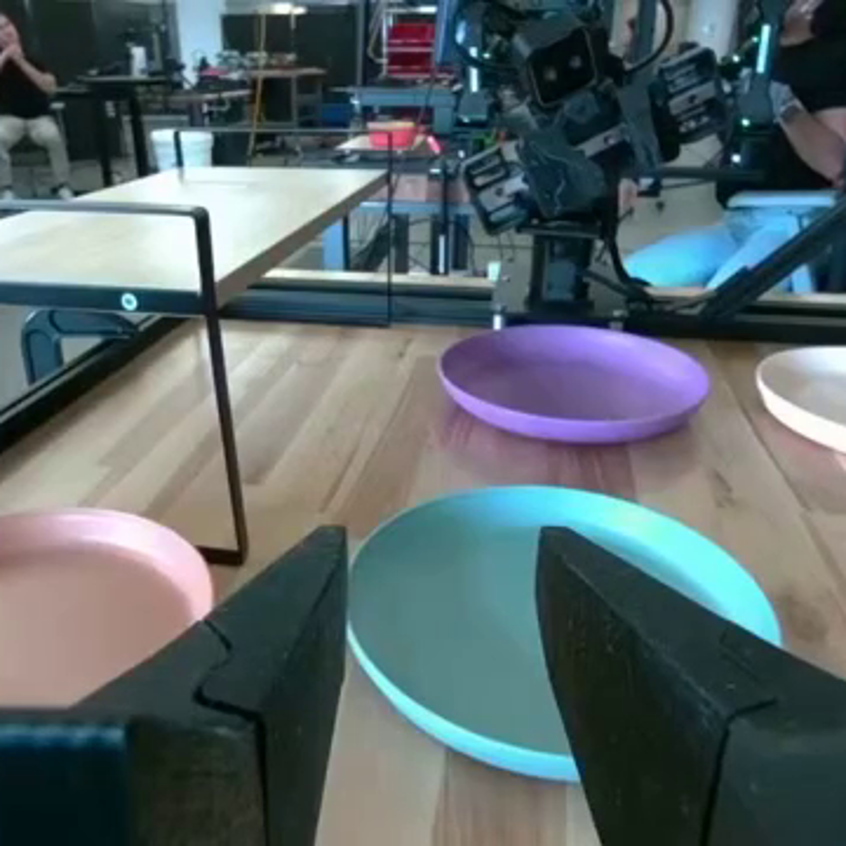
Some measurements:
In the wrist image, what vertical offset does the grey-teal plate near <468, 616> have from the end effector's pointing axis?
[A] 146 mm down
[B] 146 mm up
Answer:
[A]
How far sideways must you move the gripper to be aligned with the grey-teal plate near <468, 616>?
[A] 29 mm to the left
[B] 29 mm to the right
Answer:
[B]
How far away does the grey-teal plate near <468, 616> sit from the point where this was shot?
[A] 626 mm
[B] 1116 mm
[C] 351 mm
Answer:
[C]
